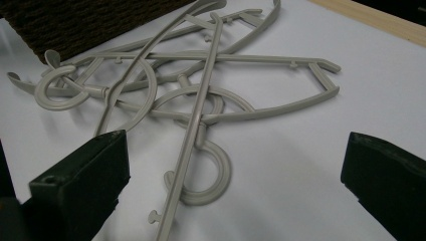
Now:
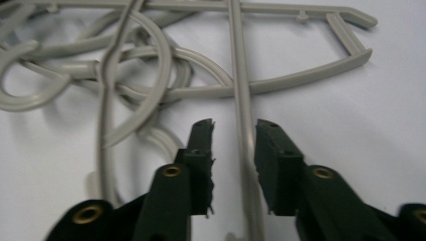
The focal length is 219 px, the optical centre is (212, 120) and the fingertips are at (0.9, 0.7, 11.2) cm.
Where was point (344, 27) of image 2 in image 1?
[320, 72]
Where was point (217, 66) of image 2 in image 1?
[242, 99]
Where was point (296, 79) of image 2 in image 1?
[294, 106]
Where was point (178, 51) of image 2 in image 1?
[213, 89]
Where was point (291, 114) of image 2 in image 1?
[293, 129]
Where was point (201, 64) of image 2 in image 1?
[230, 98]
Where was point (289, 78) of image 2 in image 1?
[290, 106]
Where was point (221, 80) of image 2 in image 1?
[246, 108]
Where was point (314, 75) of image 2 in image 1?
[306, 103]
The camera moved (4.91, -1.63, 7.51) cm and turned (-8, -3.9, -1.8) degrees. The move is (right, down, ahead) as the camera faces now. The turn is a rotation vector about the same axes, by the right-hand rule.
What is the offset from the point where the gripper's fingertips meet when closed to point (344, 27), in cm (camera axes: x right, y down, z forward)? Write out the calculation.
Same point in image 1: (320, 72)
Lens distortion: small
Without the rotation = (320, 72) rotated by (8, 3.9, 1.8) degrees = (346, 40)
Shift in y = 40 - 27 = 13 px
Pixels from centre = 40 - 120 = -80 px
Depth = (focal length · move down - pixels from centre · move ahead) / shift = (219 · (-1.63) - (-80) · 7.51) / 13 = (-356.97 - (-600.8)) / 13 = 243.83 / 13 = 18.8 cm
Right of the camera = (x - centre x) · depth / focal length = (344 - 212) · 18.8 / 219 = 11.3 cm
Down from the camera = (y - centre y) · depth / focal length = (27 - 120) · 18.8 / 219 = -8.0 cm
Offset = (right, down, depth) - fingertips = (11.3, -8.0, 18.8) - (0.9, 0.7, 11.2) = (10.4, -8.7, 7.6) cm
Is that point where the fingertips would close? no
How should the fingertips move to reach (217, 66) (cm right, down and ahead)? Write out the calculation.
Same point in image 1: (242, 99)
Lens distortion: small
Without the rotation = (242, 99) rotated by (8, 3.9, 1.8) degrees = (259, 68)
Shift in x = 259 - 217 = 42 px
Pixels from centre = 259 - 212 = 47 px
Depth = (focal length · move right - pixels from centre · move ahead) / shift = (219 · 4.91 - 47 · 7.51) / 42 = (1075.29 - 352.97) / 42 = 722.32 / 42 = 17.2 cm
Right of the camera = (x - centre x) · depth / focal length = (217 - 212) · 17.2 / 219 = 0.4 cm
Down from the camera = (y - centre y) · depth / focal length = (66 - 120) · 17.2 / 219 = -4.2 cm
Offset = (right, down, depth) - fingertips = (0.4, -4.2, 17.2) - (0.9, 0.7, 11.2) = (-0.5, -4.9, 6.0) cm
Is that point where the fingertips would close? no
